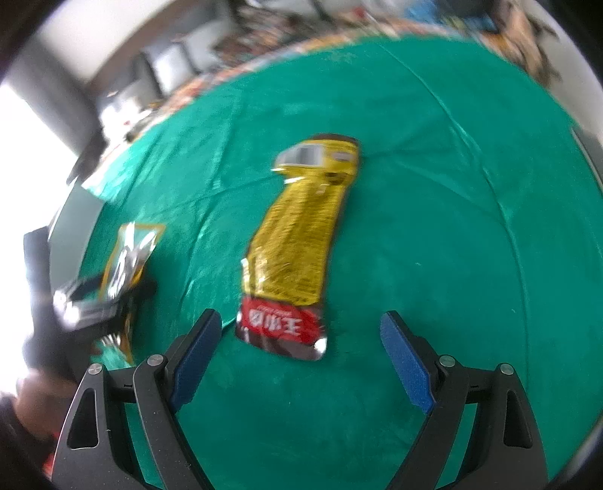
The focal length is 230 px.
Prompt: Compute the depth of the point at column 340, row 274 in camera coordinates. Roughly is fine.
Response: ~14 centimetres

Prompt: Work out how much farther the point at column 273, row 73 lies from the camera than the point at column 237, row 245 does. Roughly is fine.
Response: ~15 centimetres

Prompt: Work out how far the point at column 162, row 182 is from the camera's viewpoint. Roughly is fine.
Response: ~28 centimetres

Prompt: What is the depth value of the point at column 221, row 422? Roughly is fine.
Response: ~12 centimetres

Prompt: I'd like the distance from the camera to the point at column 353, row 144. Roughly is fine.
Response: ~17 centimetres

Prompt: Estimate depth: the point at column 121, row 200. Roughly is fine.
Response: ~34 centimetres

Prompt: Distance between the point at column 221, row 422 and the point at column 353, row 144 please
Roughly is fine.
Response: ~23 centimetres

